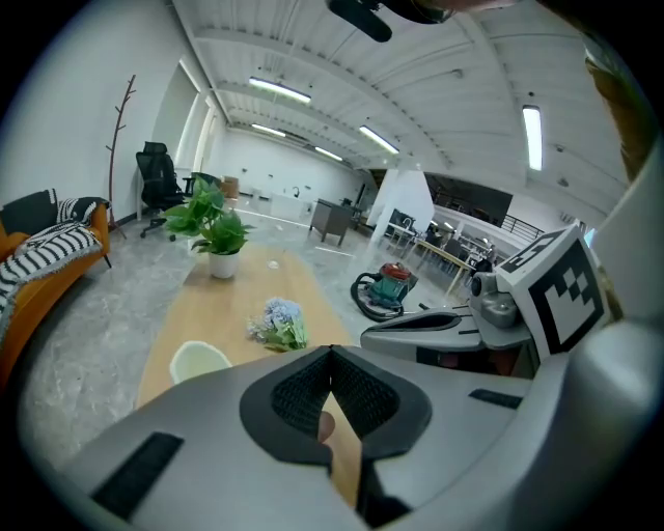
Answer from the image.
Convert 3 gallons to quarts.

12 quarts

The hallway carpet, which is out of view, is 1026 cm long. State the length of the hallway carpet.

1026 cm

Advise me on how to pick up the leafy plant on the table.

Grip it by its white pot and keep it upright, so the leaves aren't crushed and the soil doesn't spill.

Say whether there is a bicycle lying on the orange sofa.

No, there isn't.

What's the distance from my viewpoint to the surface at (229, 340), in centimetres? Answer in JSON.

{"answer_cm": 31}

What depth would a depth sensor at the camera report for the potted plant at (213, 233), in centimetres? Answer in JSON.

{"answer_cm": 40}

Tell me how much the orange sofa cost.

The photo can't show its price.

